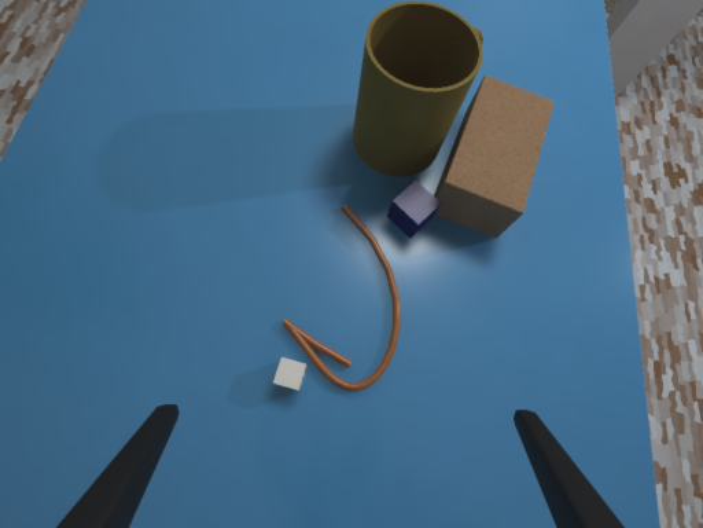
Q: Is it the block @ [413, 209] or pixel [566, 165] that's closer to the camera?
A: the block @ [413, 209]
Q: Distance from camera: which is greater, the cube @ [290, 374] or the mug @ [416, 57]?
A: the mug
Q: Which of pixel [334, 490] and the box @ [493, 157] is at the front, depth-wise?
A: pixel [334, 490]
Q: Now find how far the block @ [413, 209] is from the cube @ [290, 374]. A rough figure will do.
A: approximately 16cm
Q: Distance of pixel [621, 260] from the lens? A rough figure will do.
A: approximately 36cm
Q: Which one is more in the foreground, pixel [442, 260] or pixel [466, 458]?
A: pixel [466, 458]
Q: Measure the straight-line distance from the box @ [493, 157] to pixel [309, 413]. A rough figure will do.
A: approximately 25cm
